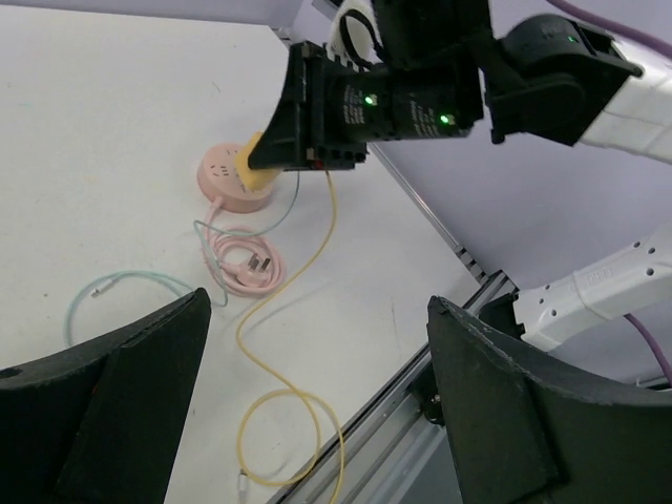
Question: Camera-to-point 109,59 range?
(A) 58 centimeters
(B) 123 centimeters
Answer: A

Question: is point 392,200 nearer to camera compared to point 490,306
(A) No
(B) Yes
Answer: A

Question: Point 393,256 closer than point 429,404?
(A) Yes
(B) No
Answer: B

Question: How far is point 523,185 from where the picture was taken?
(A) 150 centimeters
(B) 73 centimeters
Answer: B

